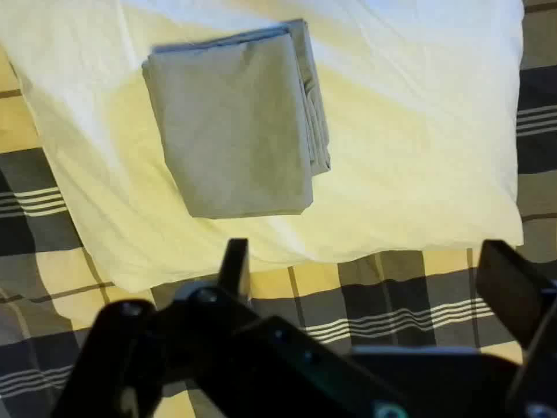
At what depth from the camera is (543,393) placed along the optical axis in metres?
0.072

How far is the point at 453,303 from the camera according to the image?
72.7 cm

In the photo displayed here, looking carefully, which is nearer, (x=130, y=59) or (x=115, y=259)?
(x=130, y=59)

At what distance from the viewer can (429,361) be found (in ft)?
0.303

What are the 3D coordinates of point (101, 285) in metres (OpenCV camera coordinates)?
(-0.288, 0.124, 0.693)

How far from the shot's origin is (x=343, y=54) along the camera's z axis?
19.92 inches

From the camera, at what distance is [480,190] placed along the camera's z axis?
0.585 meters

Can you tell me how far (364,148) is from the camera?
547mm

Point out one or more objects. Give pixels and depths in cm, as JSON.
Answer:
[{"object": "rectangular white cloth pillow", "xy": [416, 128], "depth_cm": 53.3}]

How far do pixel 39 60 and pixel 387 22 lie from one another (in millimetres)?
417

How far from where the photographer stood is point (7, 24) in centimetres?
50.4

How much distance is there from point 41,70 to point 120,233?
0.232m

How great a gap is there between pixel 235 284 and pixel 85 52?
49.2 centimetres

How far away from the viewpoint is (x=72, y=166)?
58.0cm

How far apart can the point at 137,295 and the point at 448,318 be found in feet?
1.737

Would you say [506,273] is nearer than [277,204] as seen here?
Yes

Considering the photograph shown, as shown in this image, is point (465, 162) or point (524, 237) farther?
point (524, 237)

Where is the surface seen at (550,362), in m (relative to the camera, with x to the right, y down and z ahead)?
(0.053, 0.030, 0.083)
